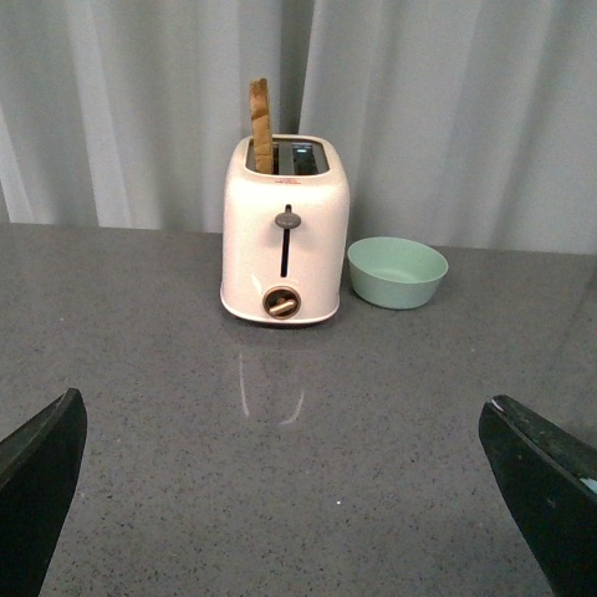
### Measure the width of the cream toaster at <286, 217> from the image.
I'd put it at 124 millimetres.

### Depth to the mint-green bowl at <404, 282>, please.
558 millimetres from the camera.

### How far does the cream toaster at <286, 217> lie from the point of view of this shot?
Roughly 460 millimetres from the viewpoint.

